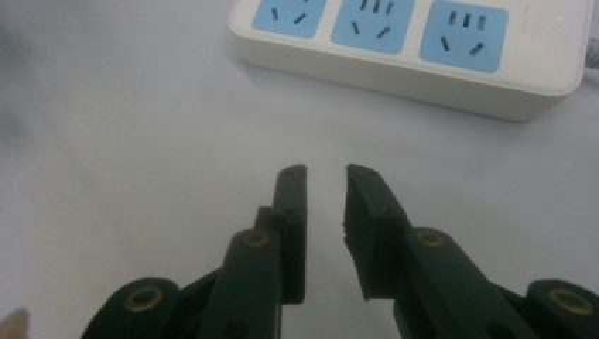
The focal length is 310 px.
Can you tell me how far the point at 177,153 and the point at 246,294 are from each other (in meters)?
0.143

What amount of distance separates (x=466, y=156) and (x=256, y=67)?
0.128 metres

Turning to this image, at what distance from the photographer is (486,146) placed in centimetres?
15.8

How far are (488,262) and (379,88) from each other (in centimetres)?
10.1

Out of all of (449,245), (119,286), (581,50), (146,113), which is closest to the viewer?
(449,245)

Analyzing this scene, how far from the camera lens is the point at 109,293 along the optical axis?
6.48 inches

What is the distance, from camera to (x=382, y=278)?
76mm

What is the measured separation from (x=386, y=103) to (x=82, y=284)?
195 mm

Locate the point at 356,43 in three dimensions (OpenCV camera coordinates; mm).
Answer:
(28, -60, 146)

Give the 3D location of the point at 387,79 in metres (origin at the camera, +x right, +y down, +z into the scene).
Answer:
(0.044, -0.045, 0.153)

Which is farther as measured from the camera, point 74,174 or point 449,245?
point 74,174

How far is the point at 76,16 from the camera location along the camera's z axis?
0.213 m

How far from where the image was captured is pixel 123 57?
0.655 ft

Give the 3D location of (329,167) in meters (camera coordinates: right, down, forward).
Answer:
(0.017, -0.001, 0.166)

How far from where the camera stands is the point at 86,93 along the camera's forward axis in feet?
0.645

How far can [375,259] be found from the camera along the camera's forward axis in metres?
0.075

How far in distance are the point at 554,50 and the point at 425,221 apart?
0.094 metres

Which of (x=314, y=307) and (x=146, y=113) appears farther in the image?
(x=146, y=113)

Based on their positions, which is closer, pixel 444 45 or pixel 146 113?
pixel 444 45

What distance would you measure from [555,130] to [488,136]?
0.107 ft

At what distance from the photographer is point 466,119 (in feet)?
0.531

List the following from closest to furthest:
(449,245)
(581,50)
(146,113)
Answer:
1. (449,245)
2. (581,50)
3. (146,113)

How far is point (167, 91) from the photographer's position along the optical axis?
0.622 ft
